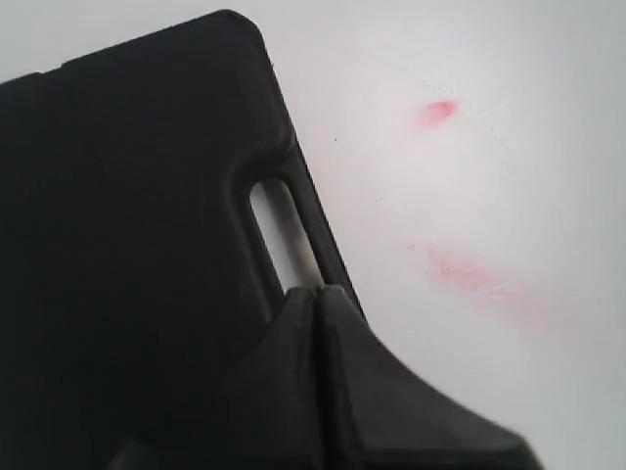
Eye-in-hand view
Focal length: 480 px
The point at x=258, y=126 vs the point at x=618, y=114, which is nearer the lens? the point at x=258, y=126
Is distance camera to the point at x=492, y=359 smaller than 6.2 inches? no
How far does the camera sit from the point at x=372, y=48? 12 inches
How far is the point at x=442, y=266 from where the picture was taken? 12 inches
